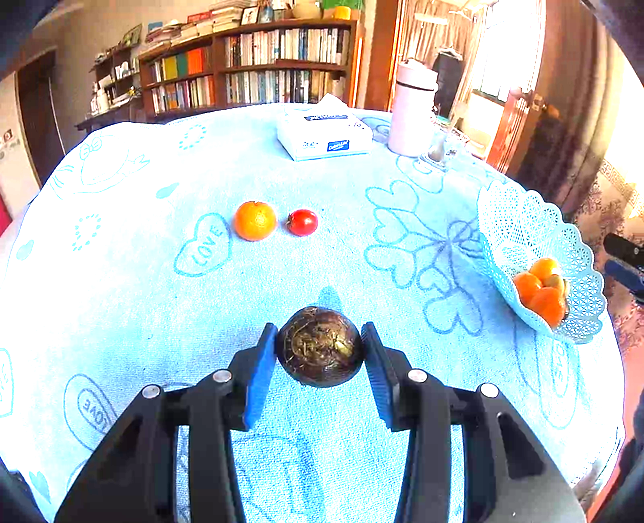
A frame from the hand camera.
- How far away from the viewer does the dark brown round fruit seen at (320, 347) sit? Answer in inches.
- 4.0 inches
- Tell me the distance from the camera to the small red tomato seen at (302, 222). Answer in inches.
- 8.7 inches
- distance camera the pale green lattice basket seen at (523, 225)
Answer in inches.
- 9.7 inches
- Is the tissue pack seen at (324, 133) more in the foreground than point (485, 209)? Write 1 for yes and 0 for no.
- 0
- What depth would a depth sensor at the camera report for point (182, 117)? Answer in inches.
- 53.4 inches
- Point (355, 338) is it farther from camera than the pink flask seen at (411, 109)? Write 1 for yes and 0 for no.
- 0
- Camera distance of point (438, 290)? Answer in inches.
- 7.9 inches
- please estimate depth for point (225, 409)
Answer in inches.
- 2.5 inches
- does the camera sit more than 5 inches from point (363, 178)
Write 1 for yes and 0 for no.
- 1
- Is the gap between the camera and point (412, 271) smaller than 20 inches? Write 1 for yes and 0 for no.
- 1
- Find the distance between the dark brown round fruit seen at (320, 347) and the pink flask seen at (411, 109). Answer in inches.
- 14.7 inches
